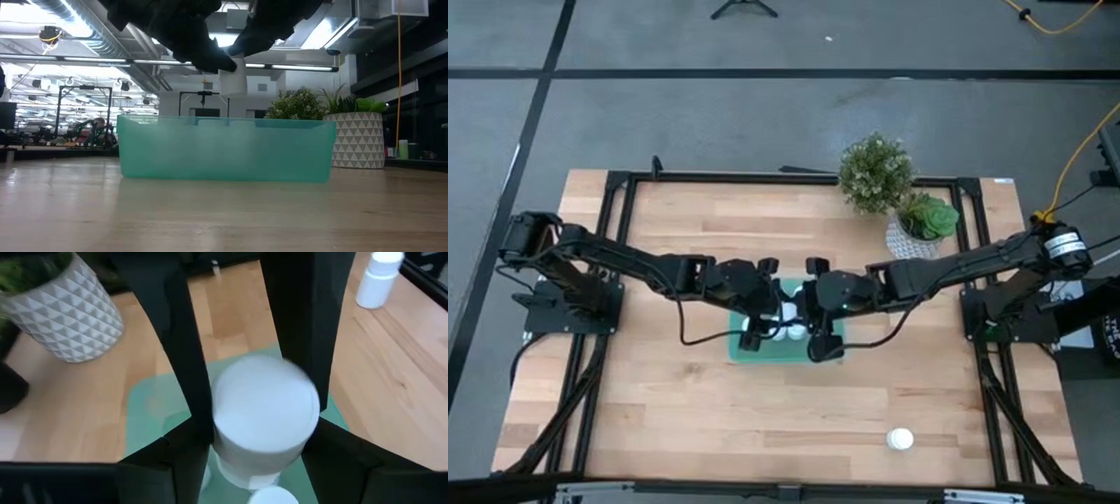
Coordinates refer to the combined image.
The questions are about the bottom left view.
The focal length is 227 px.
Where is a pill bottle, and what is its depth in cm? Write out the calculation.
Location: (262, 424)
Opposite edges: (214, 424), (318, 420)
Size in the image = sqrt((318 - 214)^2 + (424 - 420)^2) = 104 px
True size: about 3.9 cm
Distance from the camera = focal length * true size / size in the image = 227 * 3.9 / 104 = 8.5 cm
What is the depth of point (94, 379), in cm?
35.0
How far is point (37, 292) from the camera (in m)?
0.28
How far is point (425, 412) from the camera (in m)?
0.24
